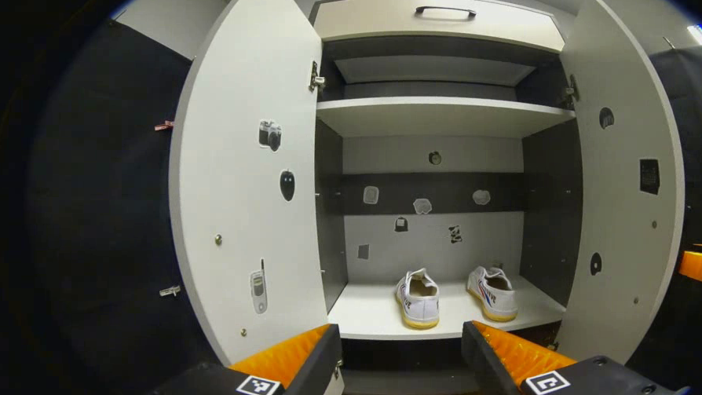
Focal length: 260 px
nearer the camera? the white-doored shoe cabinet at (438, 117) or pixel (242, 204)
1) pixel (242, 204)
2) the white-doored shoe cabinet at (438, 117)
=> 1
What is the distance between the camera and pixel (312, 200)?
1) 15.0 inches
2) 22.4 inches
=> 1
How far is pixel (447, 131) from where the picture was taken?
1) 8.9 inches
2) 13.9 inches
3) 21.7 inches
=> 3
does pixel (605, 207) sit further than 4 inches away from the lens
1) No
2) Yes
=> 2
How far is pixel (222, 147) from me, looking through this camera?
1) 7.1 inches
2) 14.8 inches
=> 1
